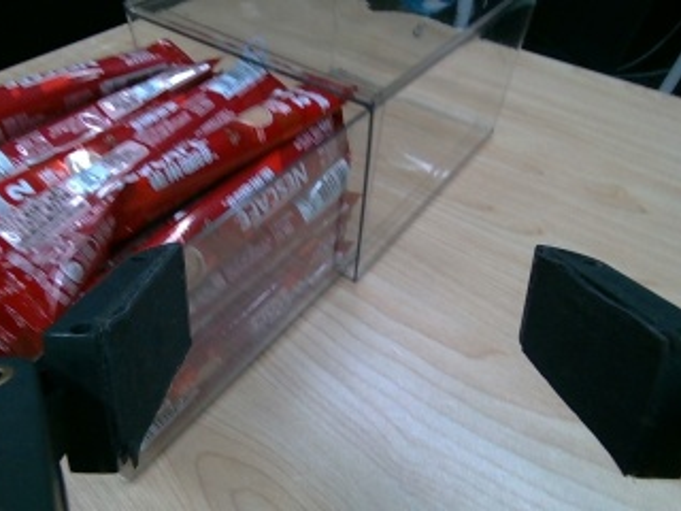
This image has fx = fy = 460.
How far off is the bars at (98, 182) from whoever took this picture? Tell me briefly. It's roughly 14.8 cm from the lens.
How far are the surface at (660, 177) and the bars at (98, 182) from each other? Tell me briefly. It's about 35.8 cm.
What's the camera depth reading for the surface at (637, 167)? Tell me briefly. The camera is 34.1 cm from the surface at (637, 167).
